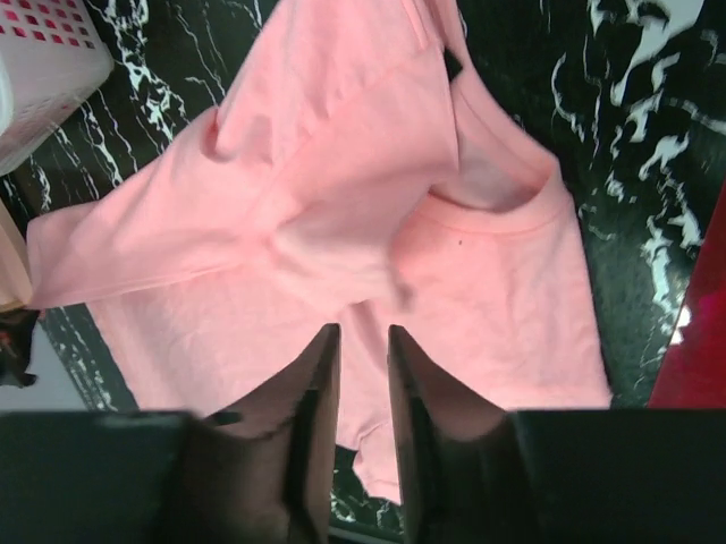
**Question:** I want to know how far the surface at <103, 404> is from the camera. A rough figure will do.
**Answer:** About 68 centimeters.

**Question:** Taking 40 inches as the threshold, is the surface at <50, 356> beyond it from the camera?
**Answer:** no

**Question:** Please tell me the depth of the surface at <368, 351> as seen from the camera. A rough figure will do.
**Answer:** The camera is 34 centimeters from the surface at <368, 351>.

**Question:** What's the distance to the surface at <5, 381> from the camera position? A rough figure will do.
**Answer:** 45 centimeters from the camera.

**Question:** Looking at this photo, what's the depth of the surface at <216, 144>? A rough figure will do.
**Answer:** Around 32 centimeters.

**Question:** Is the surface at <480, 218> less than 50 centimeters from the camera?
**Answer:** yes

